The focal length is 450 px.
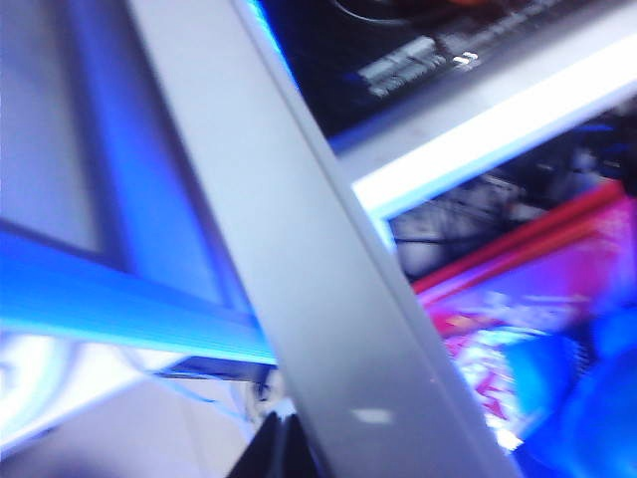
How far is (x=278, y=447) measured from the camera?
0.276 feet

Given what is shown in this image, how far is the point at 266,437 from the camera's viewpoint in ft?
0.28

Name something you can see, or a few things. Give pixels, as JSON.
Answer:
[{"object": "pale grey bar", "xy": [300, 250]}]
